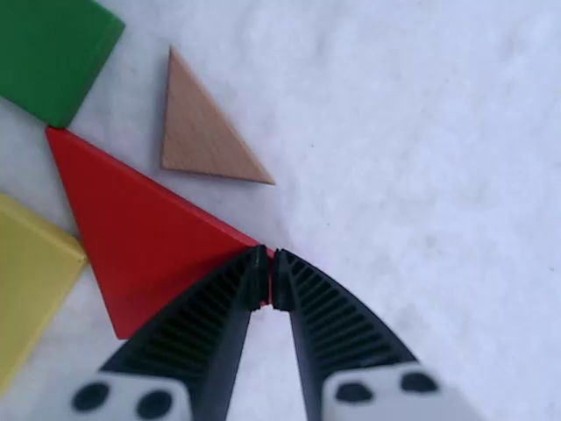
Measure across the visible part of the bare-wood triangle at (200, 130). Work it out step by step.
True size ≈ 2.3 cm
Opposite edges: (160, 161), (224, 113)
Size in pixels = sqrt((224 - 160)^2 + (161 - 113)^2) = 80 px
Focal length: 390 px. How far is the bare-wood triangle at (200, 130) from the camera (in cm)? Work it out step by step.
Distance from the camera = focal length * true size / size in pixels = 390 * 2.3 / 80 = 11.2 cm
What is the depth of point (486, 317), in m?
0.143
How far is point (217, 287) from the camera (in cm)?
10.8
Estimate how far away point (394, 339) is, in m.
0.091
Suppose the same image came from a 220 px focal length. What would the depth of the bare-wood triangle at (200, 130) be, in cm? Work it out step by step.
Distance from the camera = focal length * true size / size in pixels = 220 * 2.3 / 80 = 6.3 cm
